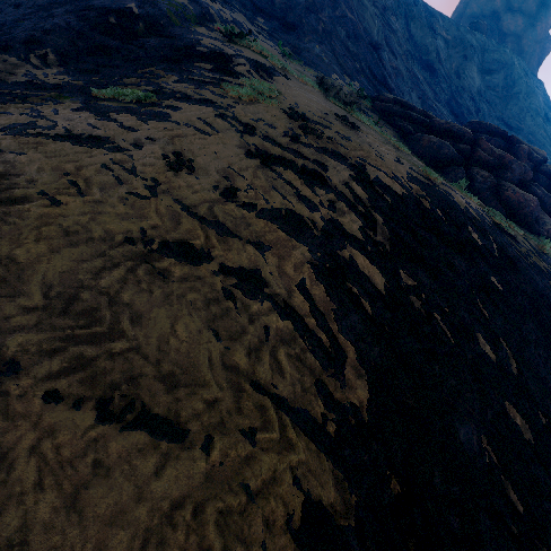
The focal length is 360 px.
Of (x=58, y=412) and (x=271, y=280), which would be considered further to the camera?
(x=271, y=280)

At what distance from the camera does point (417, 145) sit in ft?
51.2

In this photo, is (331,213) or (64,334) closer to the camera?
(64,334)

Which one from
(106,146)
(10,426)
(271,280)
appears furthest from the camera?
(106,146)

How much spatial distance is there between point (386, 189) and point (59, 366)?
654 cm

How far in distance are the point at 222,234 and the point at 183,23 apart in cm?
1340

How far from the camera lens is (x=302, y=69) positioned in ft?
59.3

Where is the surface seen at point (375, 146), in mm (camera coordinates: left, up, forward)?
(-2606, 3332, 9176)

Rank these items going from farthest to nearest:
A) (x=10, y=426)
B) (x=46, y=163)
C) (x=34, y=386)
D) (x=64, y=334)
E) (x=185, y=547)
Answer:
(x=46, y=163) > (x=64, y=334) > (x=34, y=386) > (x=10, y=426) > (x=185, y=547)

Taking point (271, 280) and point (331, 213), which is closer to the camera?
point (271, 280)

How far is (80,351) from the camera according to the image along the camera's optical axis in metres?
2.44

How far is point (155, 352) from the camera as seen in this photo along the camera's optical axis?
264 cm

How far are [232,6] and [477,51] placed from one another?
40.3 metres

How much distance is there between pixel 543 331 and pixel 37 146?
10.0 meters

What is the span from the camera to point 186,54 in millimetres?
11199

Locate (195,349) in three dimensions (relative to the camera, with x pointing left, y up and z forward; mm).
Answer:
(593, -564, 2803)

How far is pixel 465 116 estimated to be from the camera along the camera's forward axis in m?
37.9

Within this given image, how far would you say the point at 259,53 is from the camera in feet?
43.7

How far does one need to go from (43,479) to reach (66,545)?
0.35 metres

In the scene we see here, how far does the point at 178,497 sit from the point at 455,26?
191 ft

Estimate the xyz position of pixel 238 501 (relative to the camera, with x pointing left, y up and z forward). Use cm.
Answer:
(20, -128, 205)

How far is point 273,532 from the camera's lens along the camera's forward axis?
6.69ft

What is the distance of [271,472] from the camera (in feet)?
7.60
